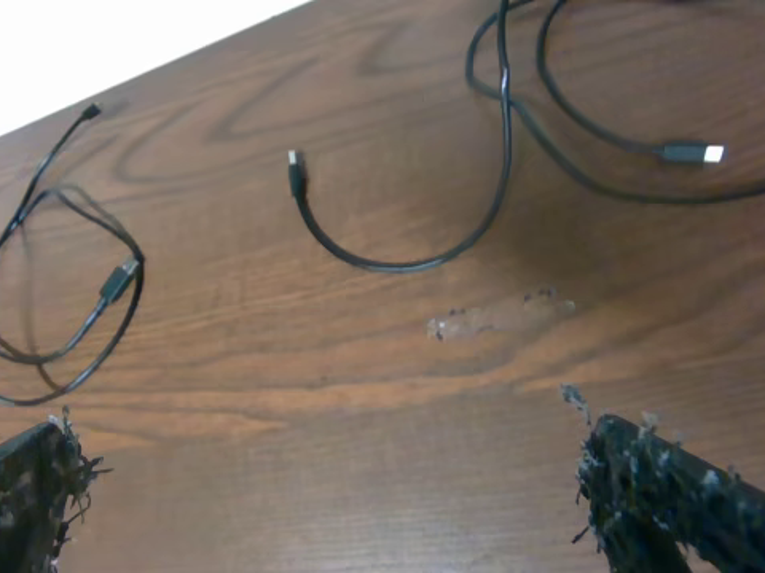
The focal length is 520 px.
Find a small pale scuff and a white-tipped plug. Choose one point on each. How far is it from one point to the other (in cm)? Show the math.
Small pale scuff: at (496, 319), depth ≈ 30.0 cm
White-tipped plug: at (695, 155), depth ≈ 28.1 cm
Offset across the image ≈ 13.8 cm
Depth offset = 30.0 - 28.1 = 1.9 cm
Straight-line distance = sqrt(offset across the image^2 + depth offset^2) = sqrt(13.8^2 + 1.9^2) = 13.9 cm
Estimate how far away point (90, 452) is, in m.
0.382
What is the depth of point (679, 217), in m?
0.280
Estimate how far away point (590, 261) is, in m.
0.290
